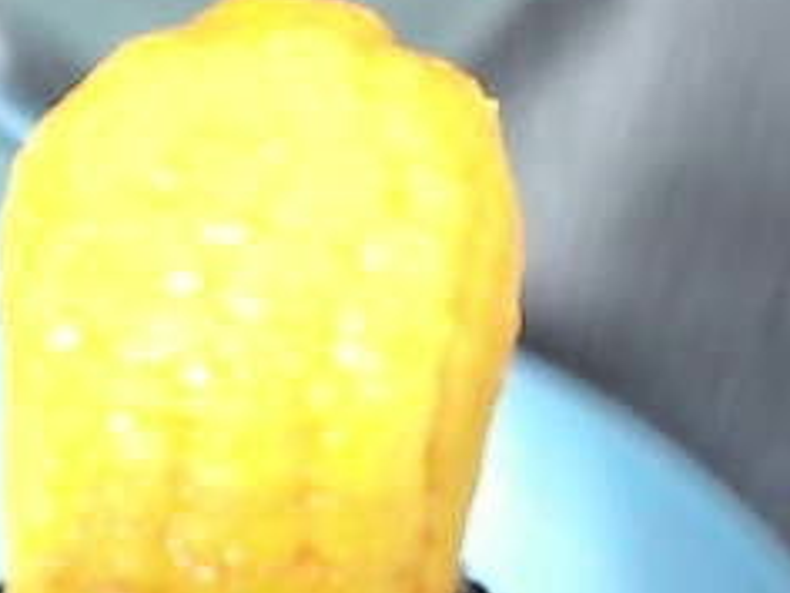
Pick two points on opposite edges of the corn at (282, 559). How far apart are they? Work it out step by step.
Physical size ~ 3.0 cm
Edge pixels: (3, 558), (459, 560)
Apparent size = sqrt((459 - 3)**2 + (560 - 558)**2) = 456 px
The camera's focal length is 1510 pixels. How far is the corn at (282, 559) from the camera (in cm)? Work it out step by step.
Distance = focal length * physical size / apparent size = 1510 * 3.0 / 456 = 9.9 cm
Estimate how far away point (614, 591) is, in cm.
21.7
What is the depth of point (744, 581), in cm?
20.5
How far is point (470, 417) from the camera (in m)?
0.099
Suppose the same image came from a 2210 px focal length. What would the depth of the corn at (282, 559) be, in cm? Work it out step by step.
Distance = focal length * physical size / apparent size = 2210 * 3.0 / 456 = 14.5 cm
